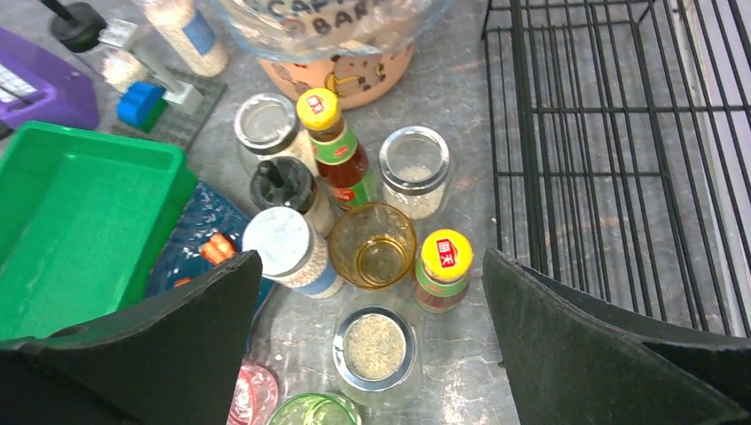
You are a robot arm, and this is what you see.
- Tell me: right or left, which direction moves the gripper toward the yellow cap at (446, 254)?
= right
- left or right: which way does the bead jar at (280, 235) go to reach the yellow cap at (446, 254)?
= right
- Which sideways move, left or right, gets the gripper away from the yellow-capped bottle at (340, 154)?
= right
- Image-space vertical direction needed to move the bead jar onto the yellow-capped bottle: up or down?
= up
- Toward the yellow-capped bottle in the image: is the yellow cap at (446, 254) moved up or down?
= up
